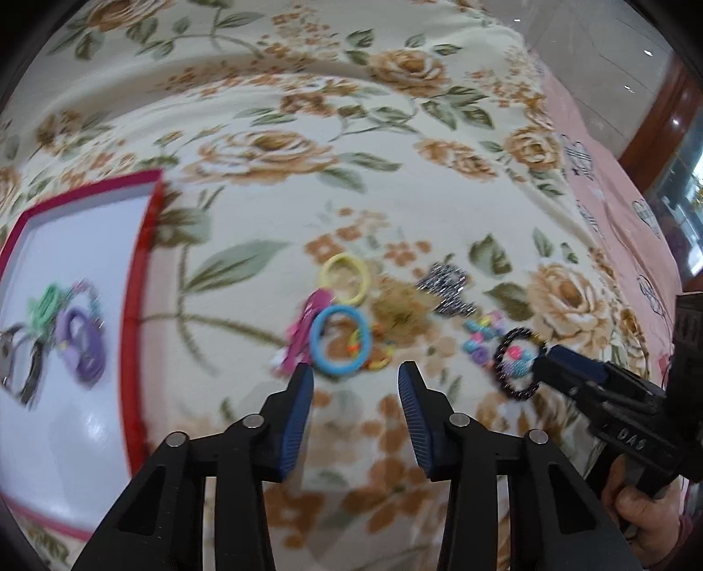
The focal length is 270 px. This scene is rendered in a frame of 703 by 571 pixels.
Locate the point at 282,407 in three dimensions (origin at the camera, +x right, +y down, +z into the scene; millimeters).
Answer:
(-25, 36, 84)

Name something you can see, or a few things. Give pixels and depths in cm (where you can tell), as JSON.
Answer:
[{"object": "purple hair tie", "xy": [84, 345]}, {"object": "watch", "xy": [18, 364]}, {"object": "green clip", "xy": [46, 303]}, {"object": "red box", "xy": [141, 272], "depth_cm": 14.5}]

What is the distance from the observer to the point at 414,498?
0.111m

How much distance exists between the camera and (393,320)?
6.50 inches

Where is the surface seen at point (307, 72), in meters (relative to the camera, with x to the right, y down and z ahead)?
(-0.086, -0.409, 0.349)

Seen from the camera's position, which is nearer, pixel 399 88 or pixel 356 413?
pixel 356 413

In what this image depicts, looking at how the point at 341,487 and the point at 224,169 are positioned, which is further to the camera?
the point at 224,169

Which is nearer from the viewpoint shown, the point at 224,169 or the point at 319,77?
the point at 224,169

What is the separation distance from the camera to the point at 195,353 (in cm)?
13.6

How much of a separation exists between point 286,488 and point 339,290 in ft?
0.414

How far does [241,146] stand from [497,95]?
1.859 feet

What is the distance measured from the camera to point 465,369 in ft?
0.543

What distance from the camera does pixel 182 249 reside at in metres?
0.171

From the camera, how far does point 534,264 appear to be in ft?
0.831

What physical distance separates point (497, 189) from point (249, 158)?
32.8 centimetres

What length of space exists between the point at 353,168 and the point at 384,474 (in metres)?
0.266

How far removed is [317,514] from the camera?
0.327 feet

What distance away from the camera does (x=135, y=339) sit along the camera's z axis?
12.4cm
